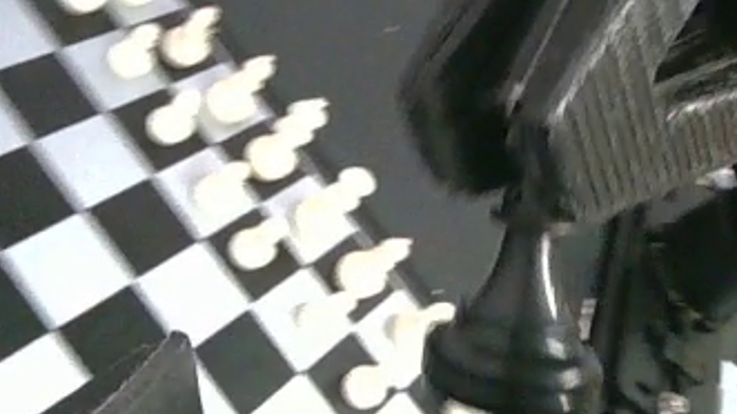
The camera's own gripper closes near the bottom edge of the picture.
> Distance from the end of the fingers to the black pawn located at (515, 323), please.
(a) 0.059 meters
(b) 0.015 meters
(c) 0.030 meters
(b)
